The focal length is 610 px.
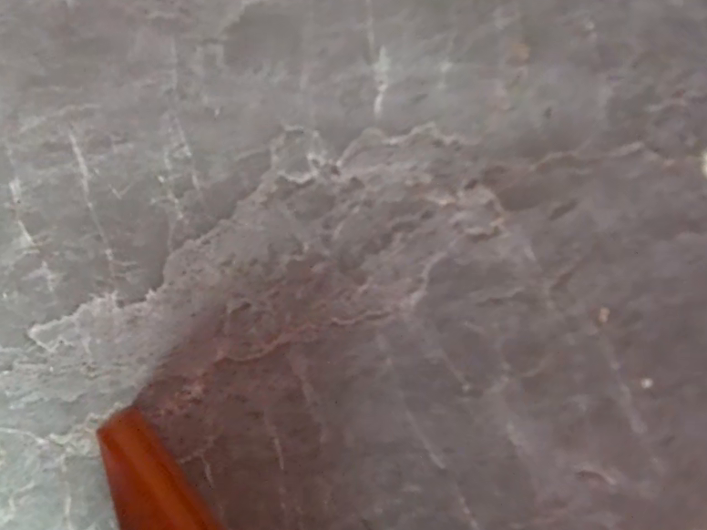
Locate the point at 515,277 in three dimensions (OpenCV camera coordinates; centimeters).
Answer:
(2.9, 0.3, 13.5)

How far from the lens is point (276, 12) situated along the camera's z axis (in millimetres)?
131

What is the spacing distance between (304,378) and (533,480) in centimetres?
4.8

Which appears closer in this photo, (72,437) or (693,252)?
(72,437)

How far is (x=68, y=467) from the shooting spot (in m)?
0.12

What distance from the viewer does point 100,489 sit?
0.12m

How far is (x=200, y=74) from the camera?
0.13 m

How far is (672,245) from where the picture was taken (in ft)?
0.46

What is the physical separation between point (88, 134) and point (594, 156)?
100 mm

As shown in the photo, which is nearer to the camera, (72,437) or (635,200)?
(72,437)

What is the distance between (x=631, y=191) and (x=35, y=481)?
0.428 feet

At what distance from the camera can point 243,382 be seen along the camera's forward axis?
0.405ft

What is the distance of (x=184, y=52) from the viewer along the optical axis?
127mm

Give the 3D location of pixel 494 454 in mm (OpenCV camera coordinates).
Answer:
(26, 35, 131)

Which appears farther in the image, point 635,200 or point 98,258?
point 635,200

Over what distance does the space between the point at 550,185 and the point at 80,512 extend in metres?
0.11

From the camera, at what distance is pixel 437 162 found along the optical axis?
0.440 ft

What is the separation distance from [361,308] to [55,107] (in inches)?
2.94

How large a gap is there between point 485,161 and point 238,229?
0.163 ft

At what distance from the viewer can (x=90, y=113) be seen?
0.12 metres

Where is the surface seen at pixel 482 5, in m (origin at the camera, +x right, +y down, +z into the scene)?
(0.023, -0.047, 0.138)
